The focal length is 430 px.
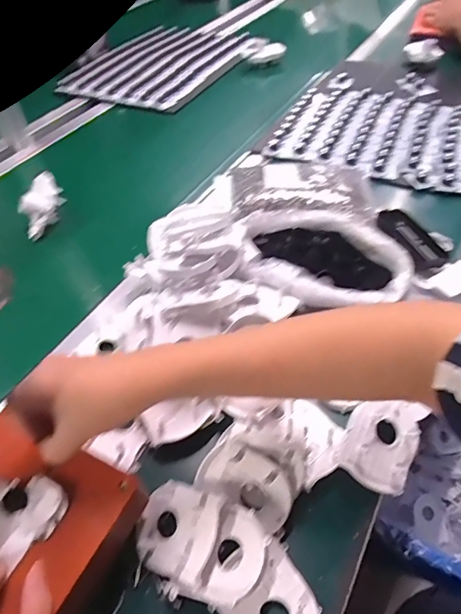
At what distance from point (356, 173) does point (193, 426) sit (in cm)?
50.6

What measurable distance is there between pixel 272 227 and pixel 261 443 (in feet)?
0.894

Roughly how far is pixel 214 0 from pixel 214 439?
158.6 cm

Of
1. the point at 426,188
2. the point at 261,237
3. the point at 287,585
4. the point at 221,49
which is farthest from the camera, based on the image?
the point at 221,49

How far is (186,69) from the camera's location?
3.339ft

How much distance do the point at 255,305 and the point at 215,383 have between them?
15.8 centimetres

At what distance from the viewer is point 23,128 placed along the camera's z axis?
831 millimetres

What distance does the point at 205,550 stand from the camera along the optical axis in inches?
13.04

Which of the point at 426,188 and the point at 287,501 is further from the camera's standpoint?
the point at 426,188

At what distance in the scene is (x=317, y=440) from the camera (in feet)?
1.340

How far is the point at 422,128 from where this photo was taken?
0.766 metres

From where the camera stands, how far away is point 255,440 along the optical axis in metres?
0.373

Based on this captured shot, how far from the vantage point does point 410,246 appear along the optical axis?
578 millimetres

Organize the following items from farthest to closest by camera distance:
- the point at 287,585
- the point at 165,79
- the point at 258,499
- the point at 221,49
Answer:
the point at 221,49
the point at 165,79
the point at 258,499
the point at 287,585

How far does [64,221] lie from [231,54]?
1.876 feet

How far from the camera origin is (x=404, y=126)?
778mm

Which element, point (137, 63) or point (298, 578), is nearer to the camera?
point (298, 578)

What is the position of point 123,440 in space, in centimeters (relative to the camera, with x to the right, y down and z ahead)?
(-10.3, 12.9, 41.0)

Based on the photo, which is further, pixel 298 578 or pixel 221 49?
pixel 221 49

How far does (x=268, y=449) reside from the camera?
369 millimetres

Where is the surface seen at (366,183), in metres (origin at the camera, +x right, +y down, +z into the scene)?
(0.219, -0.198, 0.686)

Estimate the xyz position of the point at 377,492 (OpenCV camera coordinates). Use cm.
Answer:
(13.2, 16.5, 38.1)

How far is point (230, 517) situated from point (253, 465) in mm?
49
